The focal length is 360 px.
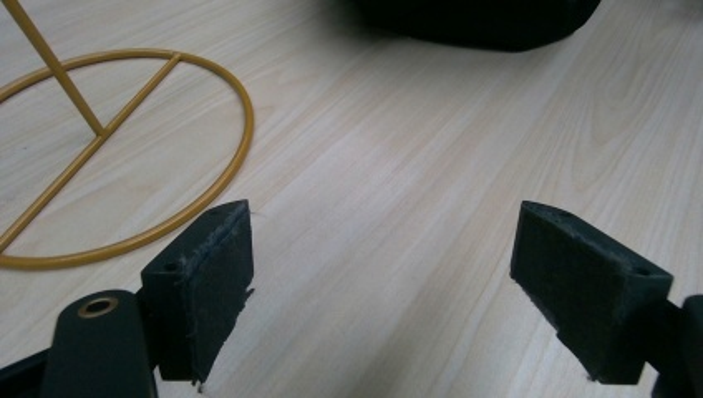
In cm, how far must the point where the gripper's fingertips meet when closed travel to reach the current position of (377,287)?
5.2

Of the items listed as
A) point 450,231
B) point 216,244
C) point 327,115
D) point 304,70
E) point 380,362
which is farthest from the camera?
point 304,70

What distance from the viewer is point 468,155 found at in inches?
7.94

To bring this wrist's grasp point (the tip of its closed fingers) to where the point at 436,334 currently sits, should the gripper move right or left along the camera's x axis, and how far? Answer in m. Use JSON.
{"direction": "right", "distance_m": 0.025}

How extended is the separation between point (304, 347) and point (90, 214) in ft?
0.400

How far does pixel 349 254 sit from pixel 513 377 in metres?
0.081

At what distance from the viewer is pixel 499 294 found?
6.10 inches

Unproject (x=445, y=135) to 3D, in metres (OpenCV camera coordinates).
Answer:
(0.054, -0.037, 0.210)

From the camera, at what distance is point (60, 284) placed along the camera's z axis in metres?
0.151

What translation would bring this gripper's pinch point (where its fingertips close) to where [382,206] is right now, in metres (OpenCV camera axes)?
(0.006, -0.004, 0.066)

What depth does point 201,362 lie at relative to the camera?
0.227 ft

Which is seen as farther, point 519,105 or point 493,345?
point 519,105

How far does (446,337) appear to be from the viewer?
144 millimetres

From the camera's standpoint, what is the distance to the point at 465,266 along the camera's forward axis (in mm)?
162

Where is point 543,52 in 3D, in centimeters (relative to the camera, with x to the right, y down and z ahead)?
(14.1, -10.9, 26.4)

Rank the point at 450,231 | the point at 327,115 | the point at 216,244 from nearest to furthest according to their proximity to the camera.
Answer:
the point at 216,244, the point at 450,231, the point at 327,115

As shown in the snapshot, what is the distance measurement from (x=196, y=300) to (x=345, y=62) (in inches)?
8.49

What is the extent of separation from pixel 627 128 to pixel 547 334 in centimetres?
15.2

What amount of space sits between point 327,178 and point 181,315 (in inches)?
5.08

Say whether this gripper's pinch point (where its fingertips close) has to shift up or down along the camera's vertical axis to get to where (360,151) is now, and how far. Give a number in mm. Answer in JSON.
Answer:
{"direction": "up", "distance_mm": 34}

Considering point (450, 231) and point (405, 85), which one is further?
point (405, 85)

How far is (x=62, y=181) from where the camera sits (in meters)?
0.179

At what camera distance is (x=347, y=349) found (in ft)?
0.461

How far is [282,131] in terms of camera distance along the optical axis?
0.681 feet

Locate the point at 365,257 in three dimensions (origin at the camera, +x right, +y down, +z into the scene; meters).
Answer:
(0.006, 0.026, 0.163)

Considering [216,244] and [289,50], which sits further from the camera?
[289,50]

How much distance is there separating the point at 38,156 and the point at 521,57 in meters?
0.309
